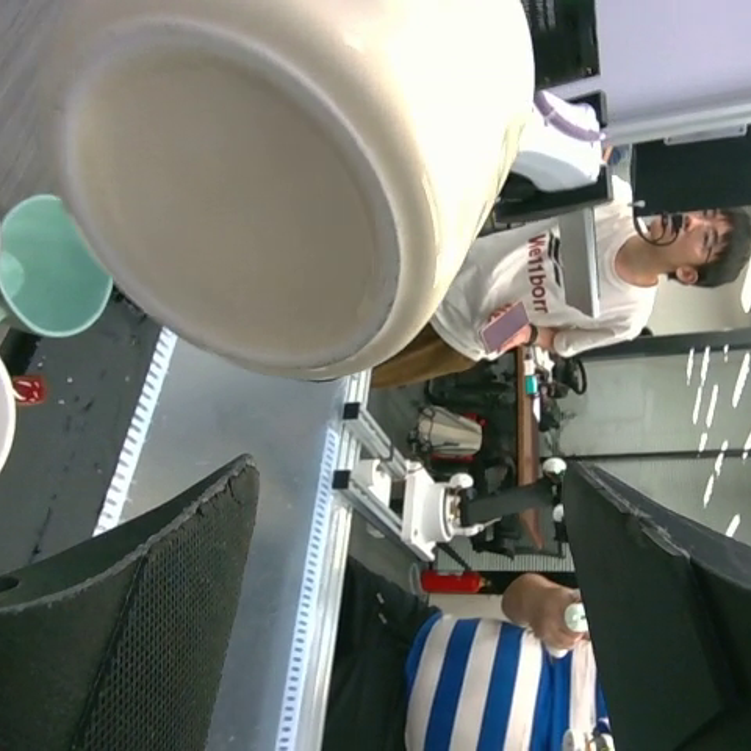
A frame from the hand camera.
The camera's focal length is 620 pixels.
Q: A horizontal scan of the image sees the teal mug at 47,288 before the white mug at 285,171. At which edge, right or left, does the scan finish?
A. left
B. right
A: B. right
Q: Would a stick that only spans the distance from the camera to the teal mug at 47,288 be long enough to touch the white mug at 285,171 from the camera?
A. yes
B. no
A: A. yes
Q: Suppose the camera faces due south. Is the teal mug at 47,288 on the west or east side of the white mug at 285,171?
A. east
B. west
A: A. east
